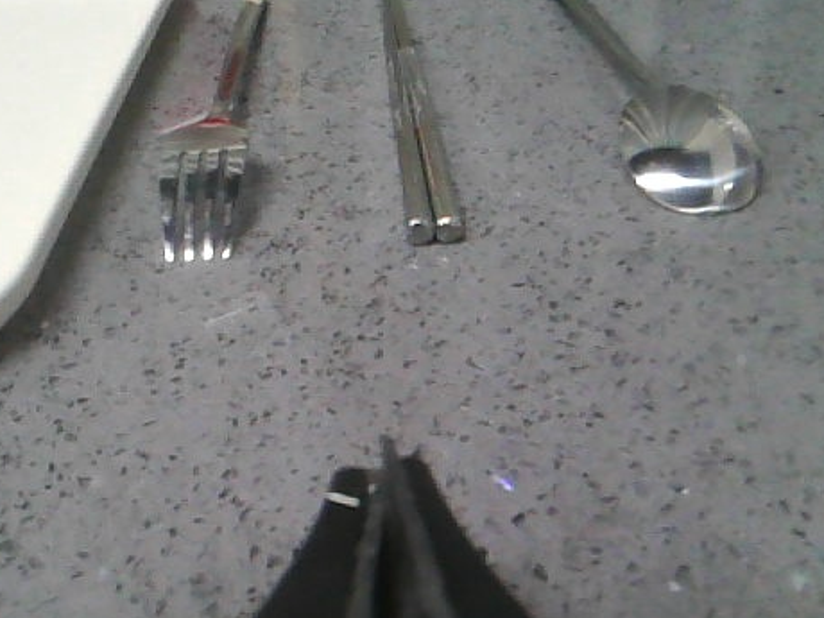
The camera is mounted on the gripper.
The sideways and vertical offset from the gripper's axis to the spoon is 0.085 metres to the right and 0.020 metres up.
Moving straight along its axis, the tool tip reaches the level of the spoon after 0.146 metres.
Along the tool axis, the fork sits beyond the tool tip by 0.142 metres.
